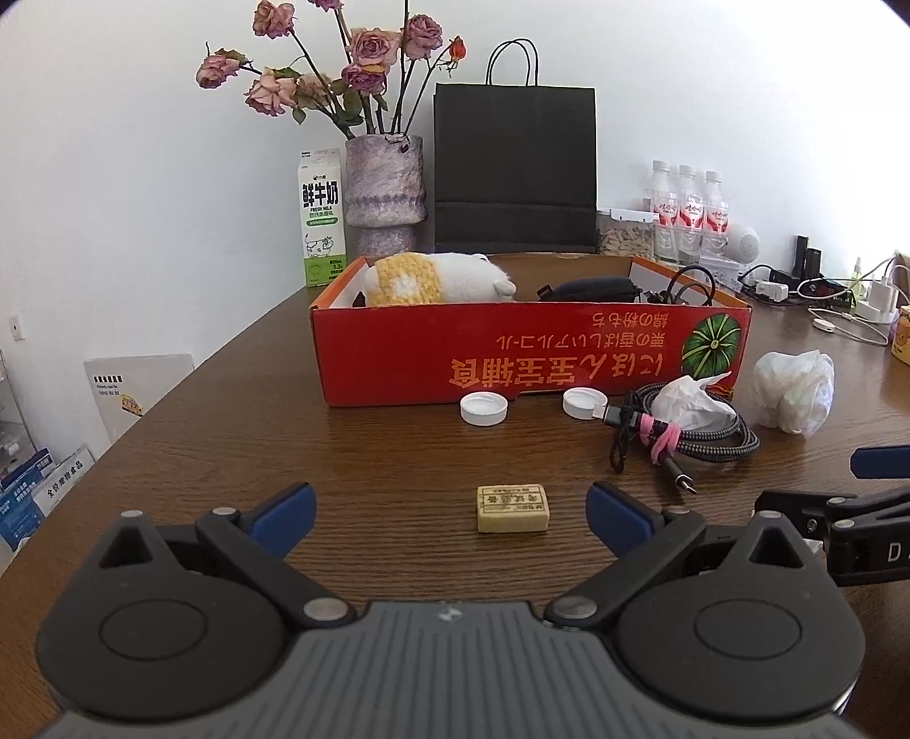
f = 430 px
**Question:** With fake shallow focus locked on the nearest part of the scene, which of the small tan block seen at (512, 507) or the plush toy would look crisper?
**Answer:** the small tan block

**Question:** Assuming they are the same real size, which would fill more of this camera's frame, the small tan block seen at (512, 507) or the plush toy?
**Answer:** the small tan block

